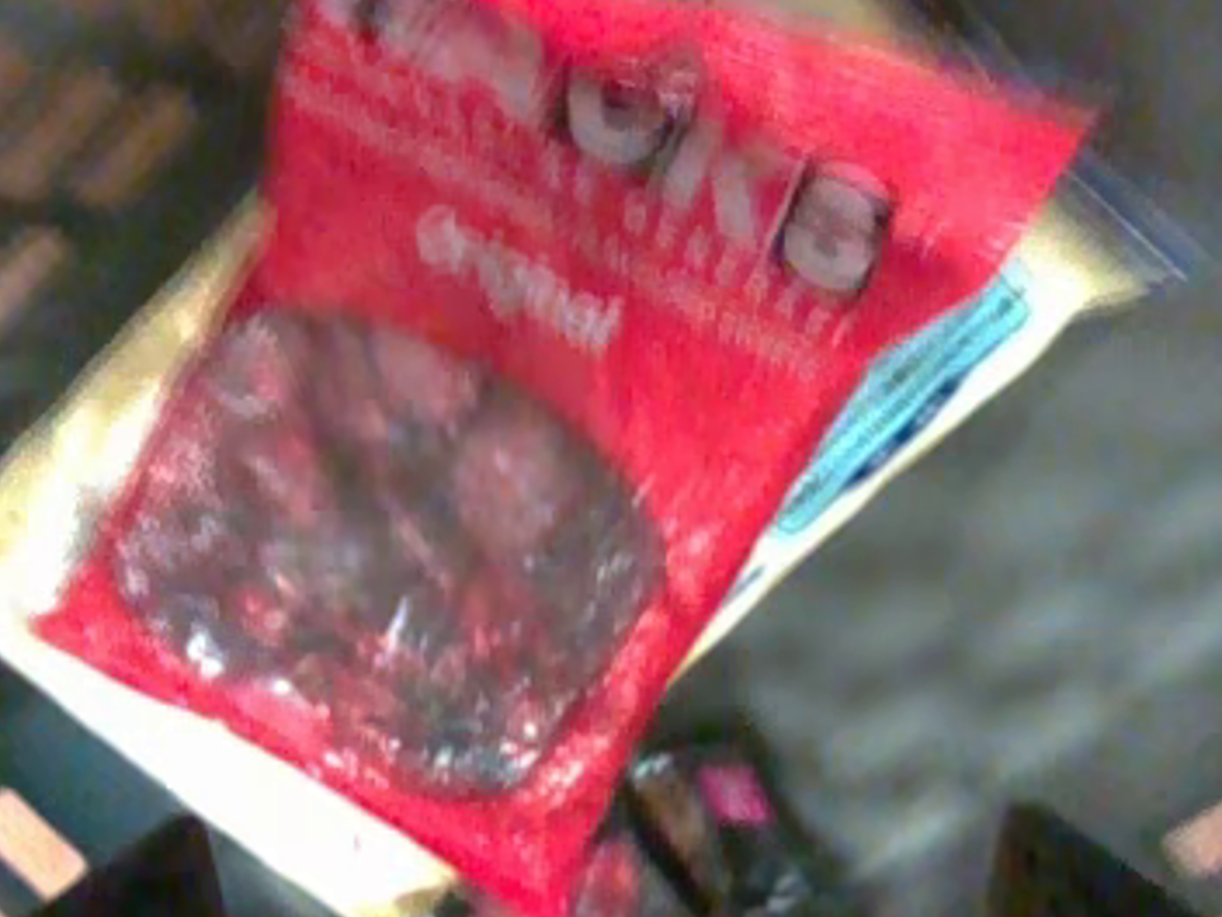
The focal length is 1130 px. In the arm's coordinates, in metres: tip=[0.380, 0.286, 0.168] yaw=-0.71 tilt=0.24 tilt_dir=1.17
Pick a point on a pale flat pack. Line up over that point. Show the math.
Pale flat pack: pixel (57, 564)
Where the gripper would land: (648, 565)
Offset right in the image ~ -0.118 m
Offset up in the image ~ -0.016 m
Image right, in the arm's axes = (cos(yaw), sin(yaw)) = (cos(-0.71), sin(-0.71)) = (0.758, -0.652)
Image up, in the arm's axes = (-sin(yaw), cos(yaw)) = (0.652, 0.758)
Move = offset right * image right + offset up * image up = -0.118 * (0.758, -0.652) + (-0.016) * (0.652, 0.758) = (-0.100, 0.065) m
Target = tip + move = (0.380, 0.286) + (-0.100, 0.065) = (0.280, 0.351) m
Length of the move = sqrt((-0.100)**2 + 0.065**2) = 0.119 m
Lined up to begin with (within 0.02 m)? 0.119 >= 0.02, so no
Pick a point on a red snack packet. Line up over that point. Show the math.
Red snack packet: pixel (539, 439)
Where the gripper would land: (648, 565)
Offset right in the image ~ -0.017 m
Offset up in the image ~ 0.020 m
Image right, in the arm's axes = (cos(yaw), sin(yaw)) = (cos(-0.71), sin(-0.71)) = (0.758, -0.652)
Image up, in the arm's axes = (-sin(yaw), cos(yaw)) = (0.652, 0.758)
Move = offset right * image right + offset up * image up = -0.017 * (0.758, -0.652) + 0.020 * (0.652, 0.758) = (0.000, 0.026) m
Target = tip + move = (0.380, 0.286) + (0.000, 0.026) = (0.380, 0.312) m
Length of the move = sqrt(0.000**2 + 0.026**2) = 0.026 m
Lined up to begin with (within 0.02 m)? 0.026 >= 0.02, so no
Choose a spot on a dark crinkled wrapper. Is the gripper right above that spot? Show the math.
Dark crinkled wrapper: pixel (713, 884)
Where the gripper would land: (648, 565)
Offset right in the image ~ 0.014 m
Offset up in the image ~ -0.093 m
Image right, in the arm's axes = (cos(yaw), sin(yaw)) = (cos(-0.71), sin(-0.71)) = (0.758, -0.652)
Image up, in the arm's axes = (-sin(yaw), cos(yaw)) = (0.652, 0.758)
Move = offset right * image right + offset up * image up = 0.014 * (0.758, -0.652) + (-0.093) * (0.652, 0.758) = (-0.050, -0.080) m
Target = tip + move = (0.380, 0.286) + (-0.050, -0.080) = (0.330, 0.206) m
Length of the move = sqrt((-0.050)**2 + (-0.080)**2) = 0.094 m
Lined up (within 0.02 m)? 0.094 >= 0.02, so no
